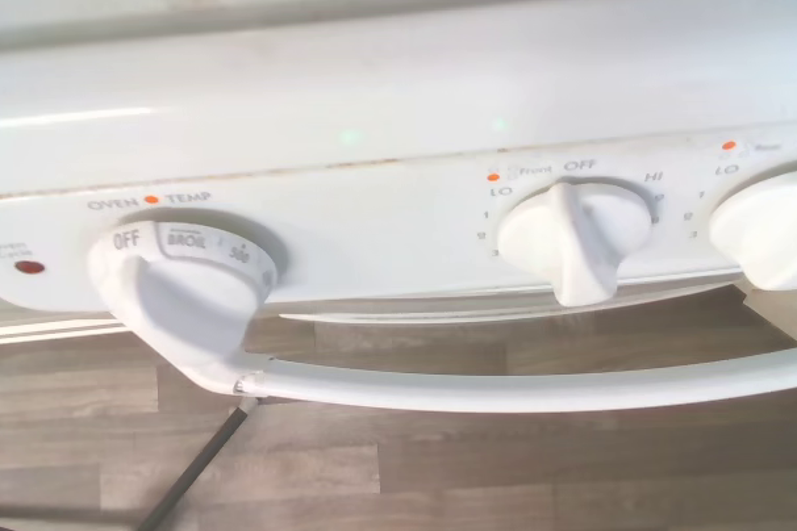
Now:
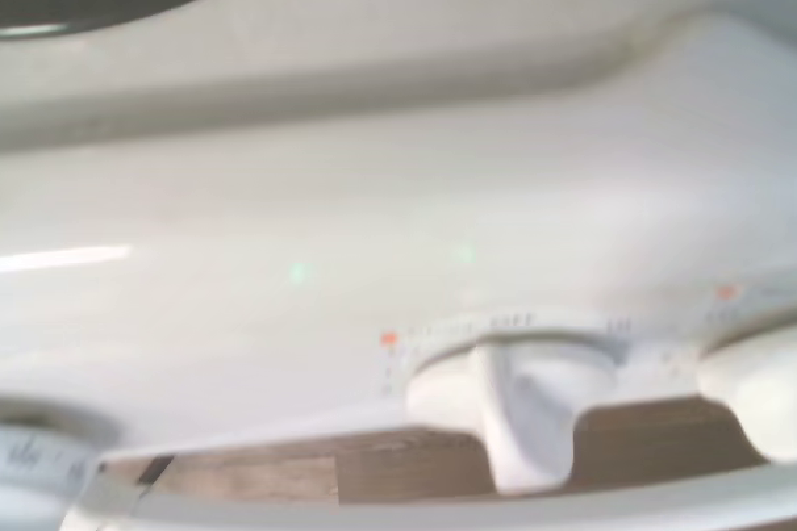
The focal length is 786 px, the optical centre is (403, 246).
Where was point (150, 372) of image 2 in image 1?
[330, 196]
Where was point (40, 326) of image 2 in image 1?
[277, 143]
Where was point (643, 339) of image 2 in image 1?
[671, 192]
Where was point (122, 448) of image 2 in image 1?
[284, 284]
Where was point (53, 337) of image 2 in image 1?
[282, 153]
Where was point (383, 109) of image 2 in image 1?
[506, 1]
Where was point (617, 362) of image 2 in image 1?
[652, 213]
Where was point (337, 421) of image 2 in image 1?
[440, 269]
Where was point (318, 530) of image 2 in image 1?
[410, 385]
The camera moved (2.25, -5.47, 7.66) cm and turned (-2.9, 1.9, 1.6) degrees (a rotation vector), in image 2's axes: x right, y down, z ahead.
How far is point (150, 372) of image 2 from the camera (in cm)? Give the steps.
In image 1: (330, 196)
Lens distortion: small
With the camera's turn undone = (330, 196) rotated by (2.9, -1.9, -1.6) degrees = (301, 158)
Parallax in y = 158 − 372 = -214 px
Pixels from centre = 158 − 246 = -88 px
Depth = (focal length × move down − pixels from centre × move ahead) ÷ parallax = (786 × (-5.47) − (-88) × 7.66) ÷ (-214) = (-4299.42 − (-674.08)) ÷ (-214) = -3625.34 ÷ (-214) = 16.9 cm
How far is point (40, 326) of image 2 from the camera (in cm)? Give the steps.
In image 1: (277, 143)
Lens distortion: small
With the camera's turn undone = (277, 143) rotated by (2.9, -1.9, -1.6) degrees = (246, 105)
Parallax in y = 105 − 326 = -221 px
Pixels from centre = 105 − 246 = -141 px
Depth = (focal length × move down − pixels from centre × move ahead) ÷ parallax = (786 × (-5.47) − (-141) × 7.66) ÷ (-221) = (-4299.42 − (-1080.06)) ÷ (-221) = -3219.36 ÷ (-221) = 14.6 cm
